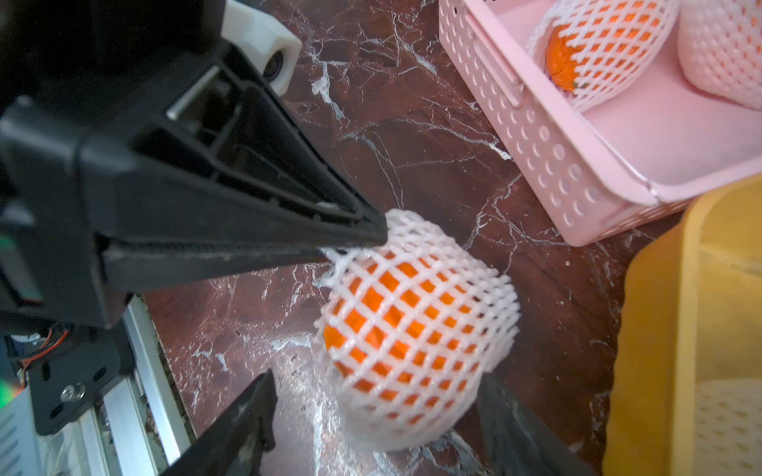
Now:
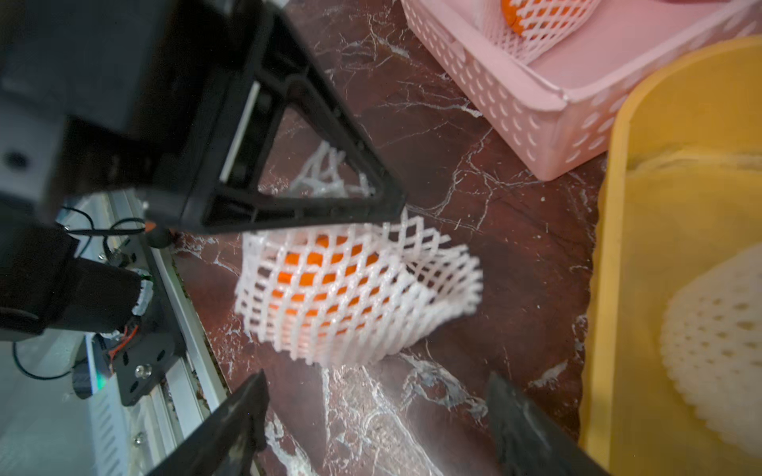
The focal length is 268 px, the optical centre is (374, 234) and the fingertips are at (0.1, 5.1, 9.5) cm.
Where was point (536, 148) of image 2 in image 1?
[580, 218]
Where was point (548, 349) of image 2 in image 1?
[566, 425]
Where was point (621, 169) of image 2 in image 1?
[694, 268]
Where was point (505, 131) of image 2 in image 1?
[540, 186]
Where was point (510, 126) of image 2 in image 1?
[550, 185]
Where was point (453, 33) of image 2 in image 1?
[522, 80]
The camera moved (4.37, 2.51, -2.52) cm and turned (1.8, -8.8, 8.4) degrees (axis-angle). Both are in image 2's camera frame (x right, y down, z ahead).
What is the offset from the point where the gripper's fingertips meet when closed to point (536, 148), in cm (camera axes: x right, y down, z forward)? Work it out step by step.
In image 1: (580, 218)
Lens distortion: small
With the camera's turn undone = (580, 218) rotated by (-1.8, 8.8, -8.4) degrees = (649, 187)
Parallax in x = 649 - 536 = 113 px
Pixels from centre = 649 - 374 = 275 px
Depth = (focal length * move right - pixels from centre * move ahead) / parallax = (268 * 4.37 - 275 * (-2.52)) / 113 = (1171.16 - (-693)) / 113 = 1864.16 / 113 = 16.5 cm
Right of the camera ~ 10.1 cm
Down from the camera ~ -4.9 cm
From the fingertips = (right, down, depth) - fingertips = (10.1, -4.9, 16.5) - (0.1, 5.1, 9.5) = (10.0, -10.0, 7.0) cm
Between the fingers? no
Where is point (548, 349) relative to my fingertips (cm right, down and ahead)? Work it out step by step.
In image 1: (566, 425)
Lens distortion: small
With the camera's turn undone = (566, 425) rotated by (-1.8, 8.8, -8.4) degrees = (676, 429)
Parallax in x = 676 - 548 = 128 px
Pixels from centre = 676 - 374 = 302 px
Depth = (focal length * move right - pixels from centre * move ahead) / parallax = (268 * 4.37 - 302 * (-2.52)) / 128 = (1171.16 - (-761.04)) / 128 = 1932.2 / 128 = 15.1 cm
Right of the camera ~ 9.9 cm
Down from the camera ~ 6.1 cm
From the fingertips = (right, down, depth) - fingertips = (9.9, 6.1, 15.1) - (0.1, 5.1, 9.5) = (9.8, 1.0, 5.6) cm
Between the fingers? no
